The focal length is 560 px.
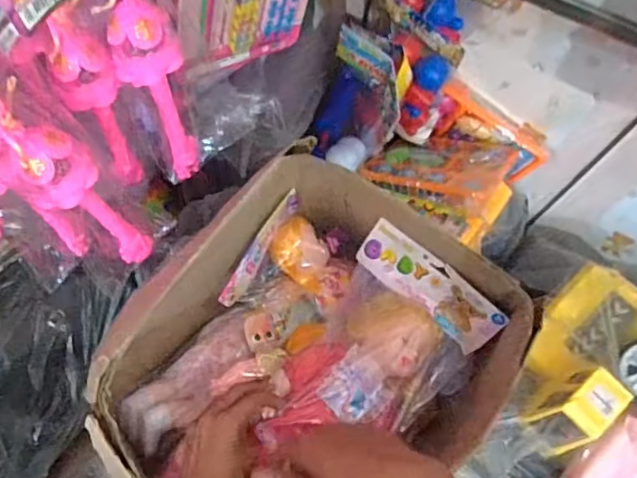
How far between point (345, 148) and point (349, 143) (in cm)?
1.7

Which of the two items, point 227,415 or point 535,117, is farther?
point 535,117

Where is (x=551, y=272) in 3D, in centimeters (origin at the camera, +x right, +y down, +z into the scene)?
(55.5, 8.2, 147.3)

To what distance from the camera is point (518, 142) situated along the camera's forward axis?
1.367 meters

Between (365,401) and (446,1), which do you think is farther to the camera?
(446,1)

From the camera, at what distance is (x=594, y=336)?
125.4 centimetres

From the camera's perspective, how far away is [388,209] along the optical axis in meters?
0.737

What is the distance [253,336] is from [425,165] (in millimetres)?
661

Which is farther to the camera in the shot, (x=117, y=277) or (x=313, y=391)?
(x=117, y=277)

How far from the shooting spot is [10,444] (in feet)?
3.033

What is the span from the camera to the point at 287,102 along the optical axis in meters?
1.064

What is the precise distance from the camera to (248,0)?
2.525ft

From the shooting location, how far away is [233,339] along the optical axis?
2.499 ft

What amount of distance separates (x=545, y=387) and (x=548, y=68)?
25.60 inches

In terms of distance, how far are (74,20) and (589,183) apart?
1.242 metres

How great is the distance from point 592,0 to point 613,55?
0.129m

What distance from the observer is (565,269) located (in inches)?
57.75

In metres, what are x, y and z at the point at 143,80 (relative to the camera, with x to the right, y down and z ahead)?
(-0.204, -0.184, 0.633)

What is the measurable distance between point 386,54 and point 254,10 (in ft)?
1.010

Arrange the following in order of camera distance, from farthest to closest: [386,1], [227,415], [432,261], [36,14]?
[386,1]
[432,261]
[227,415]
[36,14]

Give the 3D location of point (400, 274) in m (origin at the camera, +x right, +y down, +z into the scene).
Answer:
(0.103, 0.048, 0.765)

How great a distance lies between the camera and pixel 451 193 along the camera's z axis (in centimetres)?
118.1

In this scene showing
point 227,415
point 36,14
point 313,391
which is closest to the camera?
point 36,14
